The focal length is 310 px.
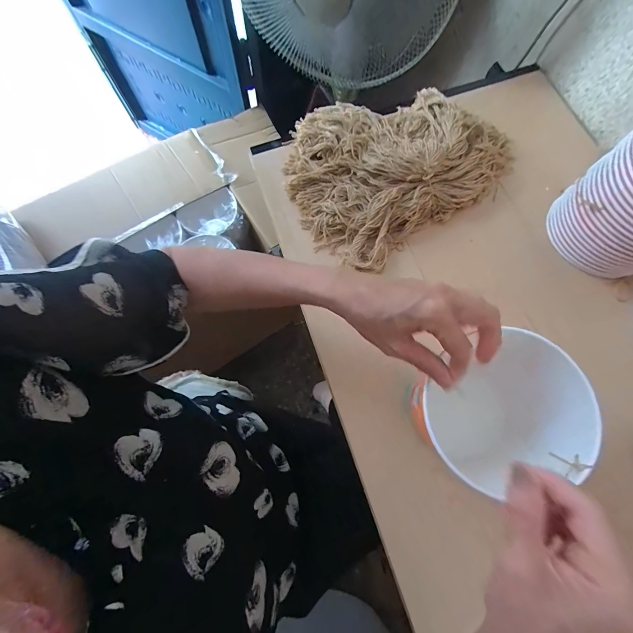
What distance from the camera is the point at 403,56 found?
25.12 inches

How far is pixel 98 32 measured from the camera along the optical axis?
109.4 cm

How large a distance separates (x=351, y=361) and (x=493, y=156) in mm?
411

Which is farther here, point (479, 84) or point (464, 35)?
point (464, 35)

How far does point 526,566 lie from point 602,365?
442 mm

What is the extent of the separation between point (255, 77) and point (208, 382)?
860mm

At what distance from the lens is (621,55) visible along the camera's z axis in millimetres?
495

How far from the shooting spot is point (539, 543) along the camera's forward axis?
198mm

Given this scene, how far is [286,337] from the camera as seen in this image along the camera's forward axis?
1.155 metres

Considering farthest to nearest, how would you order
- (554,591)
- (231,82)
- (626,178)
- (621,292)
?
(231,82) → (621,292) → (626,178) → (554,591)

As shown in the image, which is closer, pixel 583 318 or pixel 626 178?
pixel 626 178

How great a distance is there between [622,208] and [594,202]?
0.031 m

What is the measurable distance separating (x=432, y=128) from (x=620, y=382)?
0.498 m

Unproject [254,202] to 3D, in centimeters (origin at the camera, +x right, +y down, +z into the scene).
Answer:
(-17.2, -31.6, 84.6)

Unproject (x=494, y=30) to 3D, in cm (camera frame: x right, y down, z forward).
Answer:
(39.7, -63.8, 68.2)

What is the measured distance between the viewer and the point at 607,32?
50.1 cm

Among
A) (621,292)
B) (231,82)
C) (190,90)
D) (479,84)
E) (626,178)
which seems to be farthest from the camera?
(190,90)

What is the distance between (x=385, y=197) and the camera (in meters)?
0.464

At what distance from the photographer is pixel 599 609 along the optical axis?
168 mm

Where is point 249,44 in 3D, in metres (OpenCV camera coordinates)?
(-0.180, -0.732, 0.824)

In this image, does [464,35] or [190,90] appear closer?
[464,35]

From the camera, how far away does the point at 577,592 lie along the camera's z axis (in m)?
0.176

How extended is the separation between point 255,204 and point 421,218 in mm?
506
